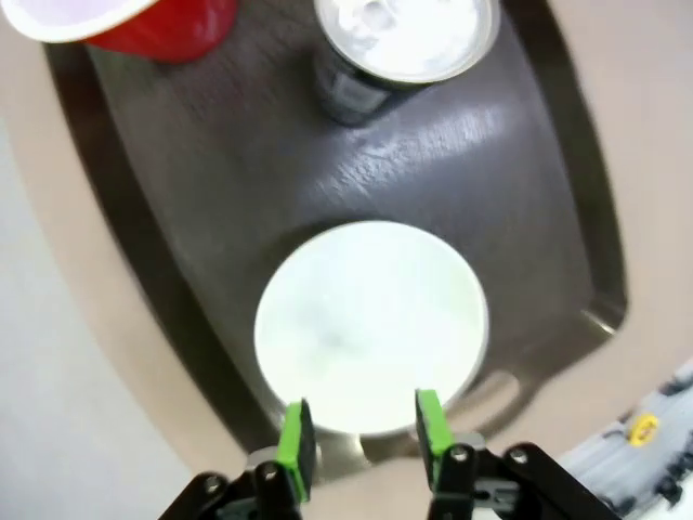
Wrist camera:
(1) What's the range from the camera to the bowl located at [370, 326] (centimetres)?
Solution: 18.3
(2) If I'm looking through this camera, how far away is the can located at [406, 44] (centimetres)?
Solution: 9.5
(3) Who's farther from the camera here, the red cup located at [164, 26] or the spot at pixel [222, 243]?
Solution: spot at pixel [222, 243]
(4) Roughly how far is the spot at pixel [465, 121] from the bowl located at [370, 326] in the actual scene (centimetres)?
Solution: 13.1
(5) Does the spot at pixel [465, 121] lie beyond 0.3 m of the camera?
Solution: Nope
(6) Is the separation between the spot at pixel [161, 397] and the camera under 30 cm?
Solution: Yep
